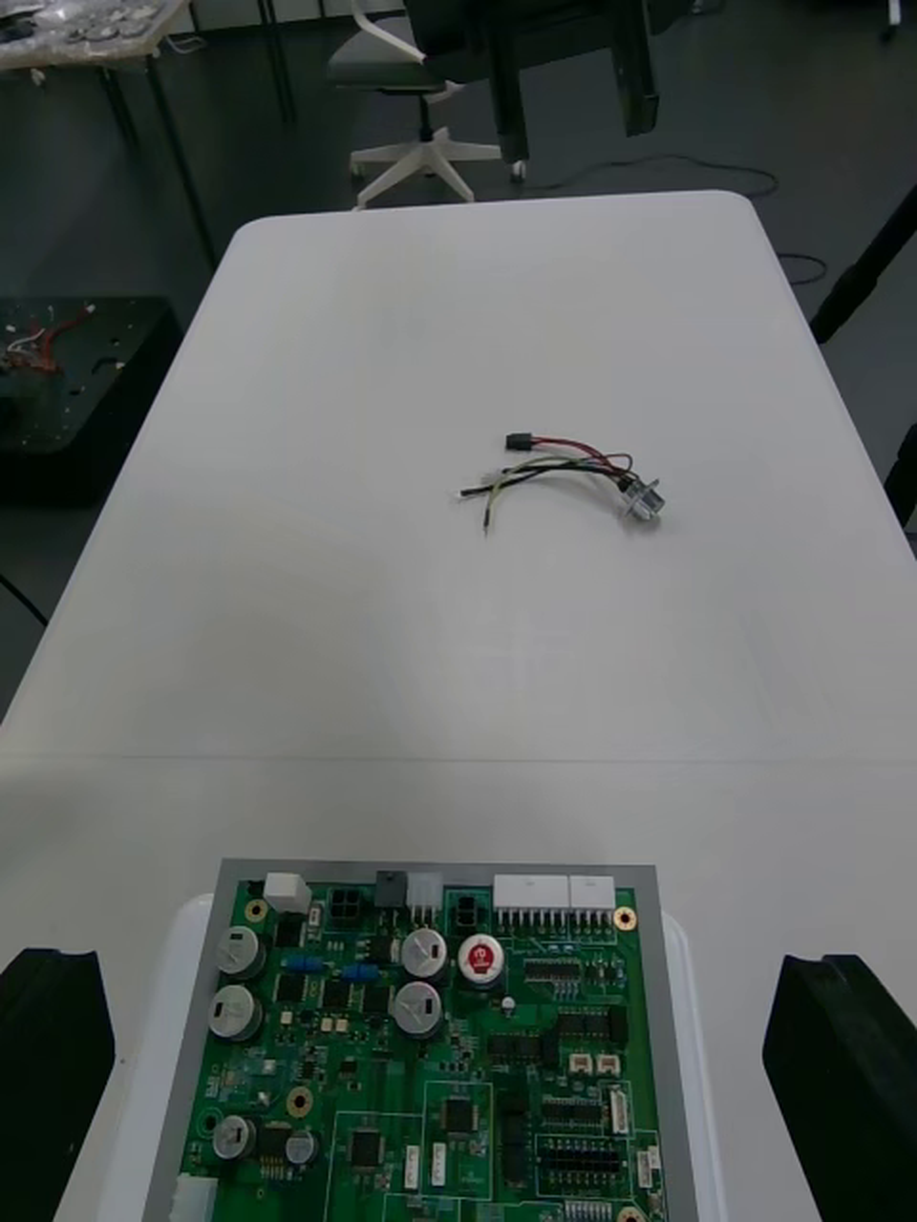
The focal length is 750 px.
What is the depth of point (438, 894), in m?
0.314
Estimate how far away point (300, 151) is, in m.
3.037
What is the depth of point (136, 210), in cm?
282.1
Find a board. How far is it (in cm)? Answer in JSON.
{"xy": [539, 1062], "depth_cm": 27.9}
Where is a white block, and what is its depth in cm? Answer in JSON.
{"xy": [281, 892], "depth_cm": 30.2}
